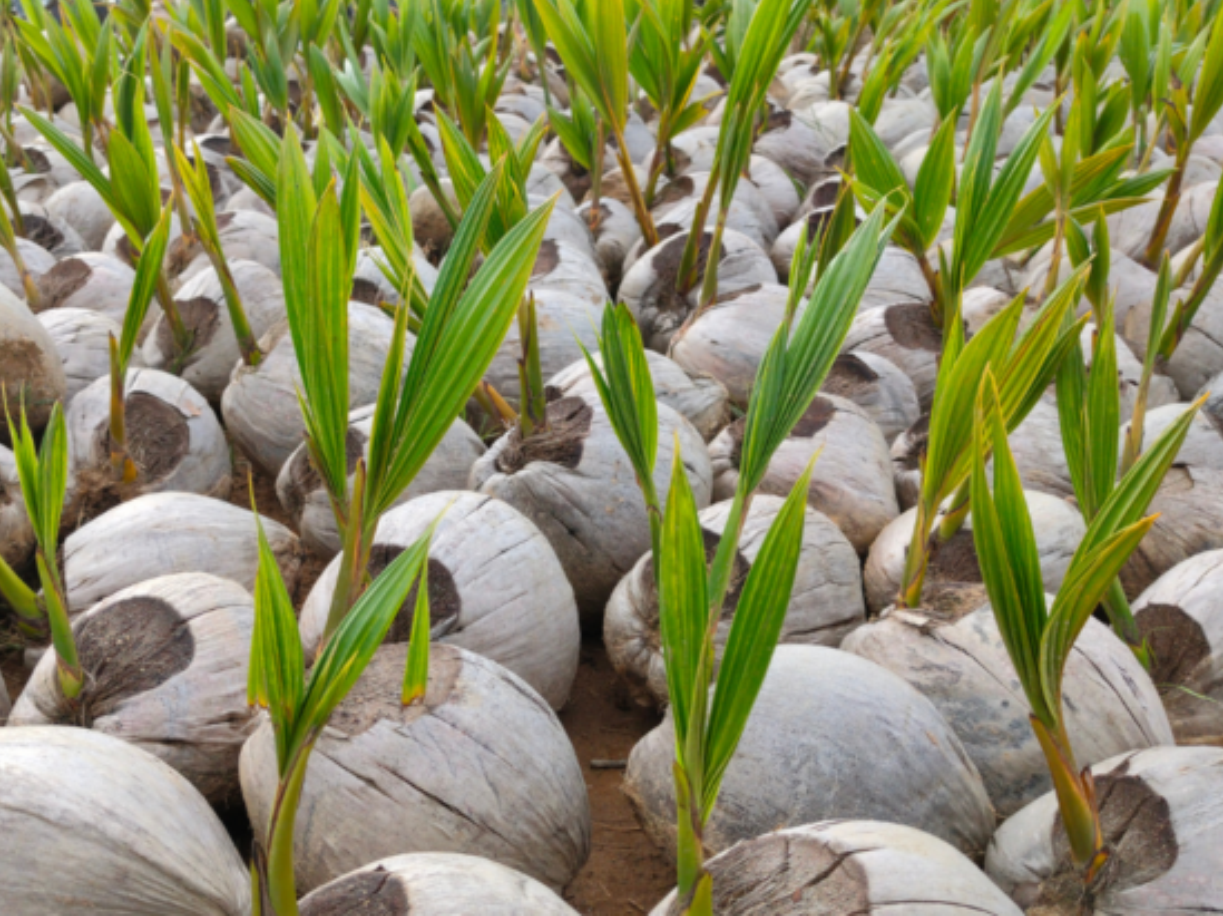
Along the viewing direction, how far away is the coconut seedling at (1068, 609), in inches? 27.7in
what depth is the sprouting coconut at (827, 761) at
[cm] 87.8cm
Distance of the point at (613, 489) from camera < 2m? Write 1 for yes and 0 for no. 1
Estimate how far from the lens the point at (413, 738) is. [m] 0.873m
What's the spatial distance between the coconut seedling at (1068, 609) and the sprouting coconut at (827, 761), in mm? 232mm
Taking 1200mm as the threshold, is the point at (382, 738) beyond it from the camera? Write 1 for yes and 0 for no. 0
